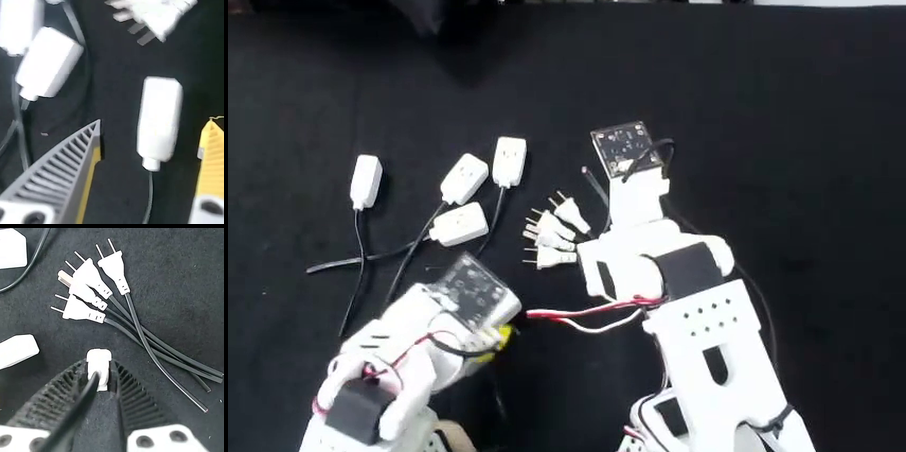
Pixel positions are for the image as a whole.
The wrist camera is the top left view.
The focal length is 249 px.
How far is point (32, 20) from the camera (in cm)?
21.7
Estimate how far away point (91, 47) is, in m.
0.220
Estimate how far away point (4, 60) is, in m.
0.241
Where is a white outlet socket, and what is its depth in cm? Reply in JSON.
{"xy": [160, 119], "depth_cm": 16.7}
